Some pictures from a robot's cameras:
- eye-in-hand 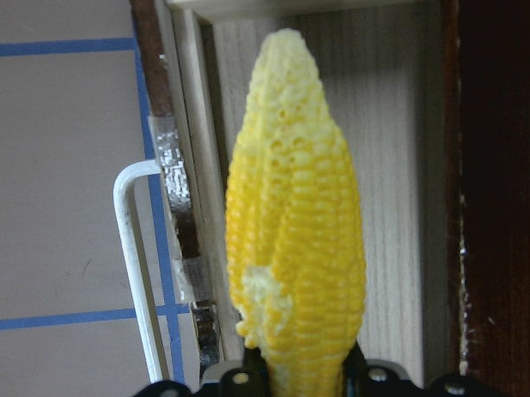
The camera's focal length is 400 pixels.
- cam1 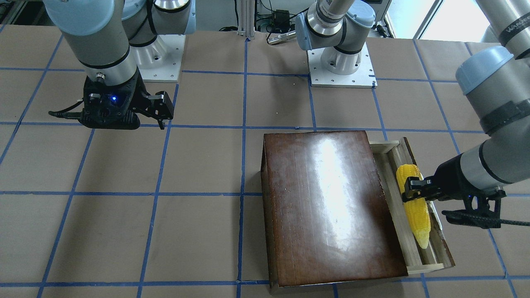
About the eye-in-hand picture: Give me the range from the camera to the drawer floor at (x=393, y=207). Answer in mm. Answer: 241 mm
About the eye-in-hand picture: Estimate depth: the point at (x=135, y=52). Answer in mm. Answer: 333 mm
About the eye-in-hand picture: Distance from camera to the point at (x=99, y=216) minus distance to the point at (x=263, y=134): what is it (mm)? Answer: 246 mm
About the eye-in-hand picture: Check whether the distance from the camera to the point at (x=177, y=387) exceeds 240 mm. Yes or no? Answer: No
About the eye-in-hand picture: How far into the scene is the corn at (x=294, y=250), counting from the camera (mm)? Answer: 109 mm
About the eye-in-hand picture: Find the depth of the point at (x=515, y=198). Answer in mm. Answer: 156 mm
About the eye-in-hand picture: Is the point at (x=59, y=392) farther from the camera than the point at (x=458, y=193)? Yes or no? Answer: Yes
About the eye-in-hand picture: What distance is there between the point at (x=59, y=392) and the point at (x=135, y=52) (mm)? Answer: 331 mm
